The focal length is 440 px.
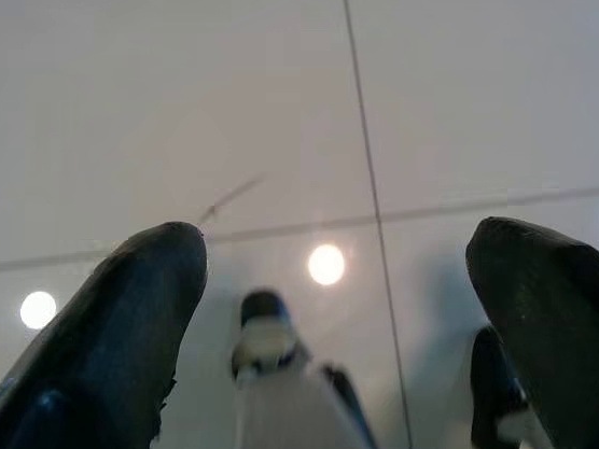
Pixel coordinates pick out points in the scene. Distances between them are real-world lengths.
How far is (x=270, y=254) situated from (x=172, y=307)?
1.843 ft

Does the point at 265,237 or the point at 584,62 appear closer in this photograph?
the point at 265,237

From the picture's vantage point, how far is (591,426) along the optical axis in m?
0.065

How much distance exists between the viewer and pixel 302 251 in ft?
2.121

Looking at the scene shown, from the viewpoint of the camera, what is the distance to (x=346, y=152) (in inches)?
26.25

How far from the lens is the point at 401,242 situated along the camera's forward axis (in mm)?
657

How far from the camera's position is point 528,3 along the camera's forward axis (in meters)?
0.841

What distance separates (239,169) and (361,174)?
0.608ft

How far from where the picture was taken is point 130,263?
7.5 centimetres

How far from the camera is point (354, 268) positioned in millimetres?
650

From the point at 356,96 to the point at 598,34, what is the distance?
563 mm

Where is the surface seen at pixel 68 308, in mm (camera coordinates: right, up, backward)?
(-35, -13, -66)

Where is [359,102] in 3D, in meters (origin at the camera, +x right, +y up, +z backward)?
(0.094, 0.192, -0.681)

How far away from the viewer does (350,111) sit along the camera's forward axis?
0.677m

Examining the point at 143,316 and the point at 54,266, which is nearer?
the point at 143,316

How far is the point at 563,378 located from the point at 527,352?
0.033 feet

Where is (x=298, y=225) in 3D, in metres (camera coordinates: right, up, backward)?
(-0.001, -0.001, -0.648)

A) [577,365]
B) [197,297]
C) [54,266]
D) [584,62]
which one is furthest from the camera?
[584,62]

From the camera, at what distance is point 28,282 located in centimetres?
60.1

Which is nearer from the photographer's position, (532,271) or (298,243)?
(532,271)

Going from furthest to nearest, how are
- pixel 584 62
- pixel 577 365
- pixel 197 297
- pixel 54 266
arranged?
pixel 584 62
pixel 54 266
pixel 197 297
pixel 577 365
